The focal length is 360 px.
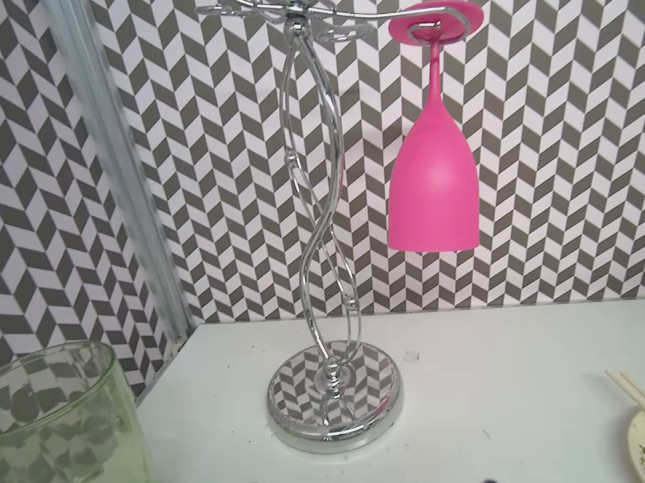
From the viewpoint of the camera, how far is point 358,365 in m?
0.394

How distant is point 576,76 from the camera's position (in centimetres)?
42.1

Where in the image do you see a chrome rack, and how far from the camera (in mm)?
[332,399], 358 mm

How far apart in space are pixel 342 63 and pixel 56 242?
0.367m

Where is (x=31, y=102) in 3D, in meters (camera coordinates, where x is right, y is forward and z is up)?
(-0.285, 0.404, 0.125)

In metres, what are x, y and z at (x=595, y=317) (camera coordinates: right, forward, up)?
(0.367, 0.446, -0.095)

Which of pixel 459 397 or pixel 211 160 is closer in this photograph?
pixel 459 397

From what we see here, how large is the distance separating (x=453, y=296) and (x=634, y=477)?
29.9 cm

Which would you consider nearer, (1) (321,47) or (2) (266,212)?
(1) (321,47)

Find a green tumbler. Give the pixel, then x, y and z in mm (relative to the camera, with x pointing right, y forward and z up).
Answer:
[58,456], at (-149, 204, -115)

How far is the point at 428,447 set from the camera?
30.9 centimetres

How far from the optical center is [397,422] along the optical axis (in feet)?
1.120

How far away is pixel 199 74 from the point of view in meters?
0.469

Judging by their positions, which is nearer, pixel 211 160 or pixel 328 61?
pixel 328 61

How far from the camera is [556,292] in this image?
0.505 m

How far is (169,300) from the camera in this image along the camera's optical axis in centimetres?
55.5

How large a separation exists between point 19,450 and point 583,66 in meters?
0.588

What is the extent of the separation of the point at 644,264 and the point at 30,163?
755mm

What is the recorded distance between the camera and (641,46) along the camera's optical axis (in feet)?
1.319

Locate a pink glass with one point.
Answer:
(433, 188)
